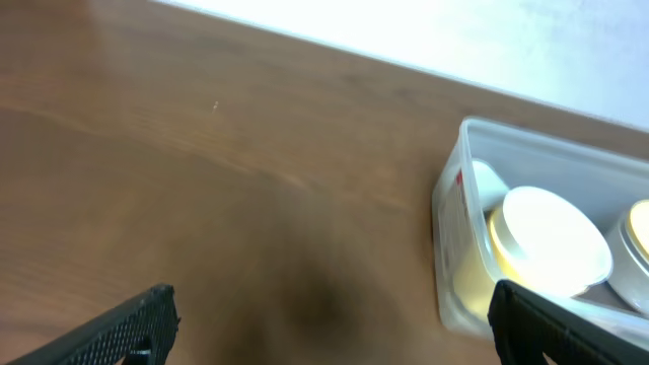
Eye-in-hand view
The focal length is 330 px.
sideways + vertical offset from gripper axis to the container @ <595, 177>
right: 0.276 meters; down: 0.070 meters

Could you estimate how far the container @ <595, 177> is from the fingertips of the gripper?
0.368 meters

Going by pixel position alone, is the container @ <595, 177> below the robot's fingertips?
no

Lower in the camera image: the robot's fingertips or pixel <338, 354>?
pixel <338, 354>

